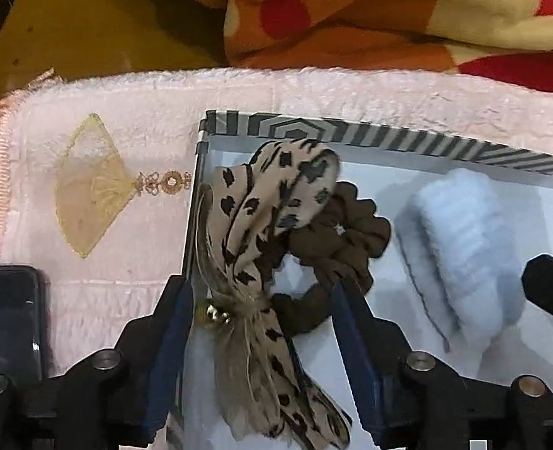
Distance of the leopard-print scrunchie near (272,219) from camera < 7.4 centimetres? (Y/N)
N.
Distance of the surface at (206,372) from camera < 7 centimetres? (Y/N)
N.
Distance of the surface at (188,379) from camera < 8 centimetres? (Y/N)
N.
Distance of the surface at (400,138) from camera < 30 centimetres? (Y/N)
Y.
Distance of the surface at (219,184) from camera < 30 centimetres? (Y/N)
Y.
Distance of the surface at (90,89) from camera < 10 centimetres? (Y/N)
N.
